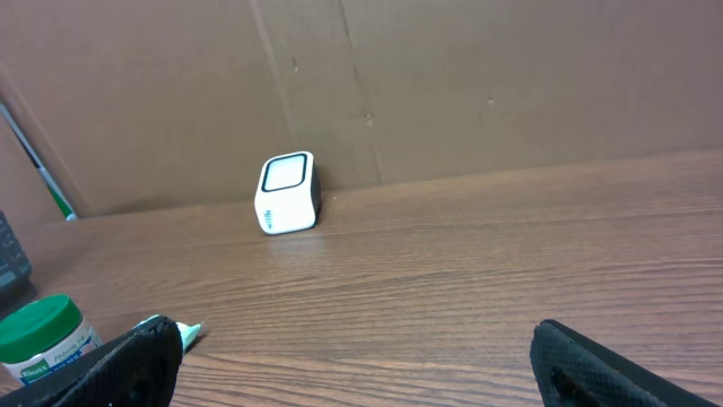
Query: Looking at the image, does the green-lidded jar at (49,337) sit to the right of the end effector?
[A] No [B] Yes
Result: A
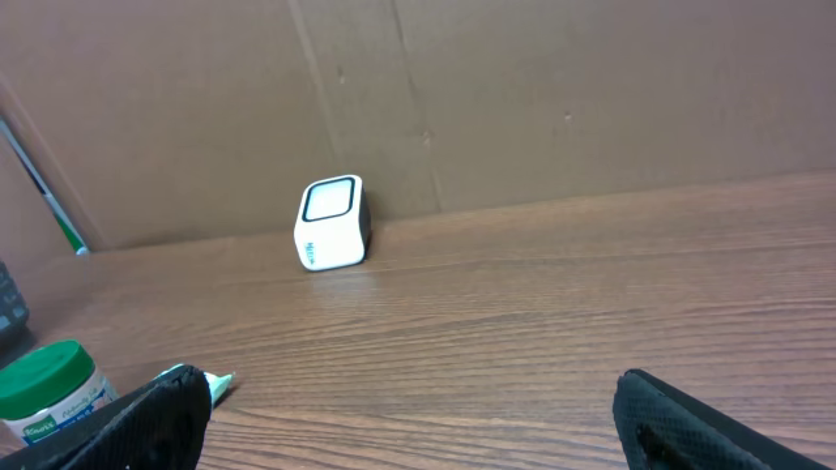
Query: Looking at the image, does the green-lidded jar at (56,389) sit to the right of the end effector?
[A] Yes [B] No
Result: B
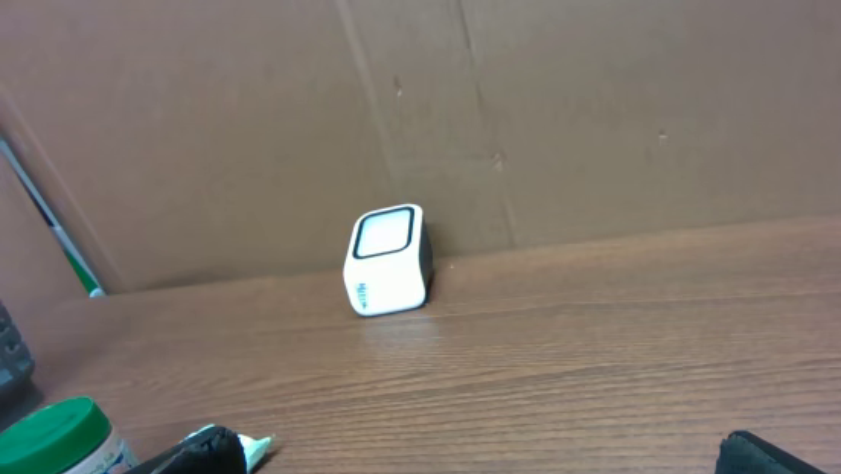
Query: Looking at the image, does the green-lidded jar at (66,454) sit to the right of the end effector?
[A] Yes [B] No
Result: B
